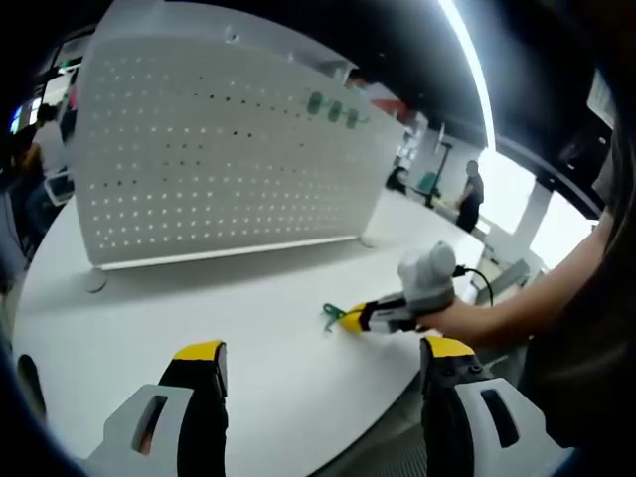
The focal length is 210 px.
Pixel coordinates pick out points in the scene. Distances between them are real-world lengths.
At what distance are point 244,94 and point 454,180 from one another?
519.9cm

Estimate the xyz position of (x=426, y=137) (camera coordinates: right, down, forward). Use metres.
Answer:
(2.554, -2.535, 4.167)

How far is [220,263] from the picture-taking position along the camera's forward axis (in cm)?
36.2

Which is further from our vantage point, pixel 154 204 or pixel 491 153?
pixel 491 153

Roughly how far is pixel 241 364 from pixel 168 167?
289mm

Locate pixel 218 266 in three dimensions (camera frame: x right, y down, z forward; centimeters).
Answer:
(-18.8, 4.4, 35.3)

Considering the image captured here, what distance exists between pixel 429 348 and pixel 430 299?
151 millimetres

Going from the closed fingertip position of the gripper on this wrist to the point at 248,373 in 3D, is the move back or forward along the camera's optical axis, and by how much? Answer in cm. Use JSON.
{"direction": "forward", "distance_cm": 8.6}

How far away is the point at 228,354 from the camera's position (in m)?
0.222

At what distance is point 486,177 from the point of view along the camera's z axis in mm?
3561

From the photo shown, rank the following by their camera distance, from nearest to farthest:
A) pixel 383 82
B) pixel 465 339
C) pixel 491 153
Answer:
1. pixel 465 339
2. pixel 383 82
3. pixel 491 153

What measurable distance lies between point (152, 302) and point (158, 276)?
0.059 metres

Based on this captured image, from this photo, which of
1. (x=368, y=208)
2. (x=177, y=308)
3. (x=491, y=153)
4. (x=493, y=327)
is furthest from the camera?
(x=491, y=153)

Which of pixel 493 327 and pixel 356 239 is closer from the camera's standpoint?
pixel 493 327

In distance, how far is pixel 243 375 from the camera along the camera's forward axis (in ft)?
0.673

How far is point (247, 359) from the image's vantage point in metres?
0.227

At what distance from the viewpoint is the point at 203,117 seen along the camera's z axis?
8.99 inches

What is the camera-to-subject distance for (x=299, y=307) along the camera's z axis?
0.337m

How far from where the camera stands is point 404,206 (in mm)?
1460

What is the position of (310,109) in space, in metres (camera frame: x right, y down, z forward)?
(-0.018, -0.238, 0.324)

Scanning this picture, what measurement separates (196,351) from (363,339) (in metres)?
0.285

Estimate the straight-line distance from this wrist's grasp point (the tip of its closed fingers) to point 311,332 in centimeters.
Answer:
19.6

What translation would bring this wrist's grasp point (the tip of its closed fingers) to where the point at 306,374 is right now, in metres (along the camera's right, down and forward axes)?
(-0.016, 0.118, 0.110)

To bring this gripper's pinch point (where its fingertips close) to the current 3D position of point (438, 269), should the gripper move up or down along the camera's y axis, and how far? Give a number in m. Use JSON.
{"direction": "up", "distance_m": 0.021}

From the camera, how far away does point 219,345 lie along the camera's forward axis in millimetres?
93

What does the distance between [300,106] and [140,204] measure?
1.009ft

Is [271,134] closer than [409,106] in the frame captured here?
Yes
